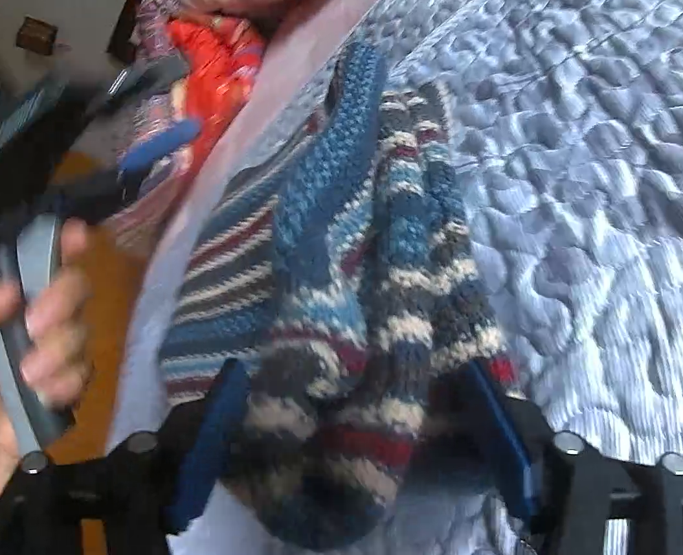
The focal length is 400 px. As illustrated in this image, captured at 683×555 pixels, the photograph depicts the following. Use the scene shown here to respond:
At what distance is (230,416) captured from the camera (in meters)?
0.100

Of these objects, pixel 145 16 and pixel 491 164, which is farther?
pixel 145 16

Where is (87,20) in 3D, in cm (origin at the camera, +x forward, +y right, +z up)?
(128.4, -120.9, 118.4)

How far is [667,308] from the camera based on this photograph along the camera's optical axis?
9.7 cm

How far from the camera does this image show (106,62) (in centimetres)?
154.2

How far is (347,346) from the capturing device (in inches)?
5.02

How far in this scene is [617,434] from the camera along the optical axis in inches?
3.87

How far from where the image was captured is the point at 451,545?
0.130 metres

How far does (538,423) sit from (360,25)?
0.441 m

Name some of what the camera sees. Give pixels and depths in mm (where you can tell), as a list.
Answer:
- quilt [647,166]: 112 mm
- sweater [329,244]

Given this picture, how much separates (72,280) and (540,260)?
225 millimetres

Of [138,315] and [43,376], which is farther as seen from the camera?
[138,315]

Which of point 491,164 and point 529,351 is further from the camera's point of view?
point 491,164

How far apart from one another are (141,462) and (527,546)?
127 mm

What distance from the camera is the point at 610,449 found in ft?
0.322

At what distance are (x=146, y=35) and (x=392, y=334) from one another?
94.4 centimetres

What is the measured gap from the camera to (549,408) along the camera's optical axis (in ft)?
0.401

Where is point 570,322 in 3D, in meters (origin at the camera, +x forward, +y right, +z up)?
(0.126, 0.082, -0.017)
